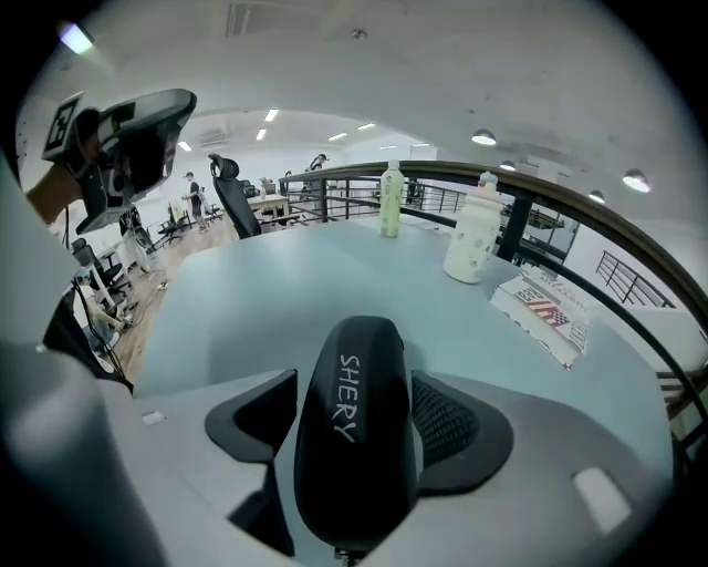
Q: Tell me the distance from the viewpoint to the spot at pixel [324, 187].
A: 136.4 cm
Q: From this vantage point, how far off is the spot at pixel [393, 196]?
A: 41.8 cm
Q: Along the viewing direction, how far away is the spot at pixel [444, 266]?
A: 32.2 cm
